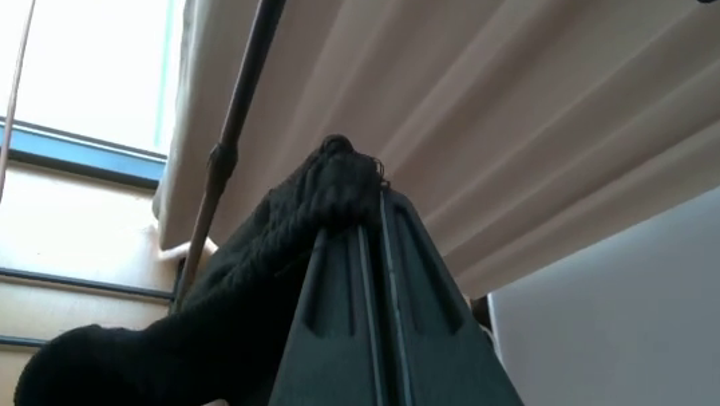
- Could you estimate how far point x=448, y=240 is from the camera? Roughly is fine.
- Around 1.08 m.
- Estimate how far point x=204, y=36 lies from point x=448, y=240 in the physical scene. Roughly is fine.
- Around 0.72 m.
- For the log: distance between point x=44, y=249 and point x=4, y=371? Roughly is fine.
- Around 0.29 m.
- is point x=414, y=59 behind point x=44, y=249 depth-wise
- No.
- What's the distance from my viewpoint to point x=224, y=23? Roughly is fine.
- Around 0.59 m.
